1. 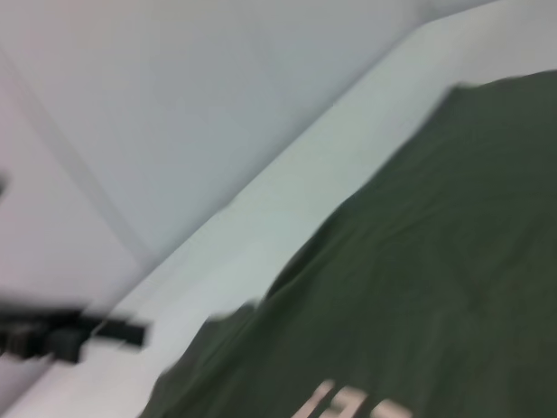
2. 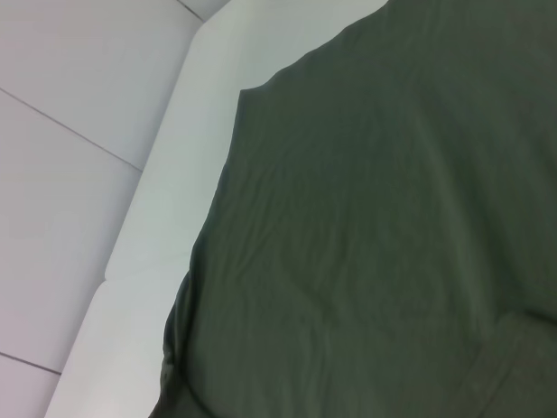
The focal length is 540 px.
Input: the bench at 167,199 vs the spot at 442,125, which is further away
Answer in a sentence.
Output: Between the bench at 167,199 and the spot at 442,125, the object deeper in the scene is the bench at 167,199.
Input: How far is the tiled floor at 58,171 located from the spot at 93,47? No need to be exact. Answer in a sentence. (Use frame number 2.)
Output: As the crow flies, the tiled floor at 58,171 to the spot at 93,47 is 25 centimetres.
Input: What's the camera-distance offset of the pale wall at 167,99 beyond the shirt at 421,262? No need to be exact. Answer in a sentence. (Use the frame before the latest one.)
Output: Subtracting the depth of the shirt at 421,262 from that of the pale wall at 167,99 gives 40 centimetres.
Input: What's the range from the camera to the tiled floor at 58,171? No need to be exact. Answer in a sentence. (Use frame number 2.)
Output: The tiled floor at 58,171 appears at a camera distance of 95 centimetres.
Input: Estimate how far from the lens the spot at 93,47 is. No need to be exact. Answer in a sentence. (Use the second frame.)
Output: The distance between the lens and the spot at 93,47 is 103 centimetres.
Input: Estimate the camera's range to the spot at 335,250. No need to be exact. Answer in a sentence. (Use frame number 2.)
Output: From the lens, the spot at 335,250 is about 49 centimetres away.
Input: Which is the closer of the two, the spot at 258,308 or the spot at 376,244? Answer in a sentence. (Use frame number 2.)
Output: Depth-wise, of the spot at 258,308 and the spot at 376,244, the nearer is the spot at 376,244.
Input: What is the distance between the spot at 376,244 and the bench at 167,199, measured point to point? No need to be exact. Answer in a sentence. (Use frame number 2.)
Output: The spot at 376,244 and the bench at 167,199 sit about 49 centimetres from each other.
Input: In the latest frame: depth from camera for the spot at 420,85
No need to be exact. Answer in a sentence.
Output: The spot at 420,85 has a depth from the camera of 51 centimetres.
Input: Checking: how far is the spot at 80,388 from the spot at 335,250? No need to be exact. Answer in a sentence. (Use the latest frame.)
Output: The actual distance between the spot at 80,388 and the spot at 335,250 is close to 49 centimetres.
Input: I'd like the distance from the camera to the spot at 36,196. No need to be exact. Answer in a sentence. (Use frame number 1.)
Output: Relative to the camera, the spot at 36,196 sits at a depth of 81 centimetres.
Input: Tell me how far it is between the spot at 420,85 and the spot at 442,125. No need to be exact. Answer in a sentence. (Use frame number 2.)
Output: Going straight from the spot at 420,85 to the spot at 442,125 covers 7 centimetres.
